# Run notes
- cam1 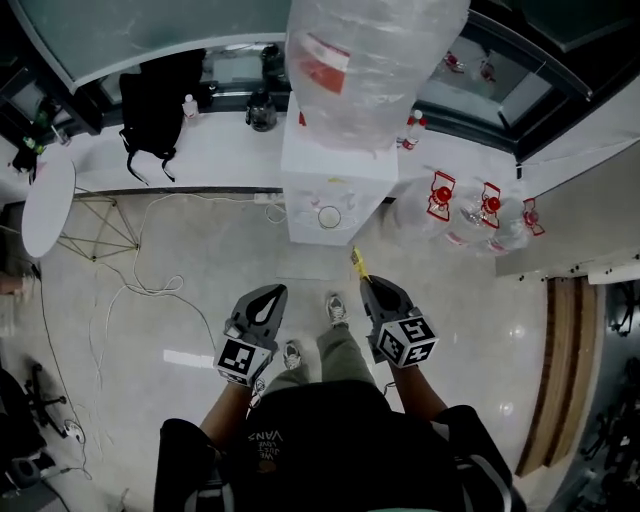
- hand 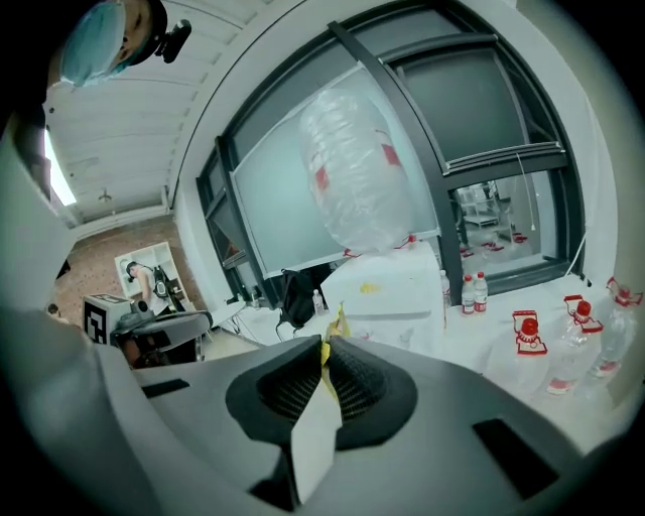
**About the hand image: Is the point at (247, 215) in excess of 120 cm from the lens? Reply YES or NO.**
YES.

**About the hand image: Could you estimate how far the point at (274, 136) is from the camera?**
Approximately 117.0 cm.

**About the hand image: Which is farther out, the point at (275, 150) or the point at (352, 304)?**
The point at (275, 150).

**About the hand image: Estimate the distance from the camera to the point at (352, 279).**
Approximately 39.2 cm.

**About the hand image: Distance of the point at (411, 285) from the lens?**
Approximately 32.0 cm.

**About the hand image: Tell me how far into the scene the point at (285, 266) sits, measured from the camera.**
Approximately 156.1 cm.

